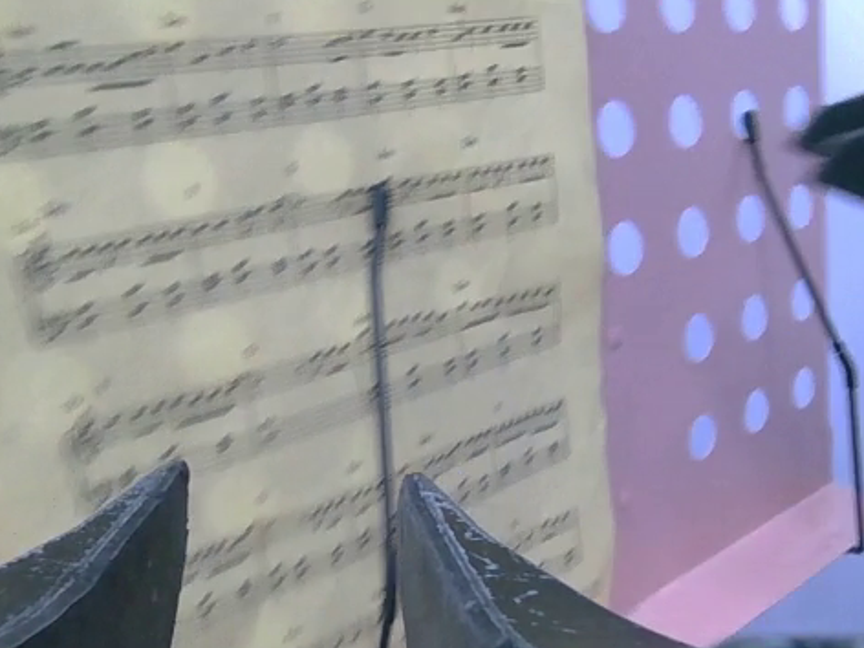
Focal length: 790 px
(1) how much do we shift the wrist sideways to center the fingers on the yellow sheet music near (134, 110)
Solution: Left 4.0 cm
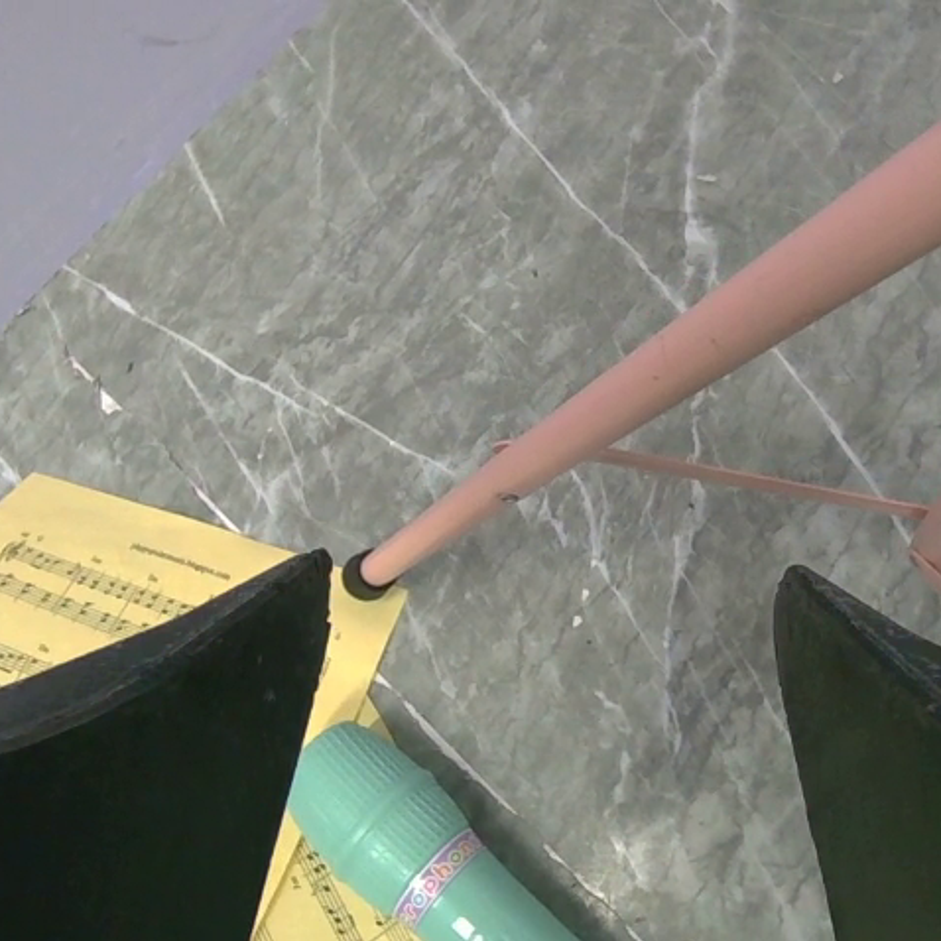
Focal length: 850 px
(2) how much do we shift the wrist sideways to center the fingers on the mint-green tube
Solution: Left 6.2 cm
